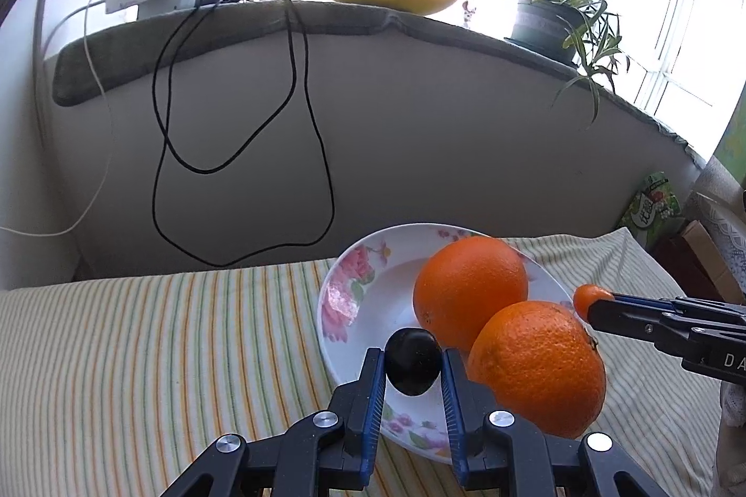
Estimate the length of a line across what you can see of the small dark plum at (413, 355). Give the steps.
Actual span ≈ 2.6 cm
Opposite edges: (413, 328), (413, 396)
Span in the image = 396 - 328 = 68 px
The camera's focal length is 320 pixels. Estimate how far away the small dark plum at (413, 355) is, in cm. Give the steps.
Depth = focal length × actual span / span in the image = 320 × 2.6 / 68 = 12.2 cm
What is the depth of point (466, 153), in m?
0.454
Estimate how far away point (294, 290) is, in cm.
21.4
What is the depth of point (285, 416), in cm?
15.1
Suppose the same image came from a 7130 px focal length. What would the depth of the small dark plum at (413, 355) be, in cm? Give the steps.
Depth = focal length × actual span / span in the image = 7130 × 2.6 / 68 = 272.6 cm
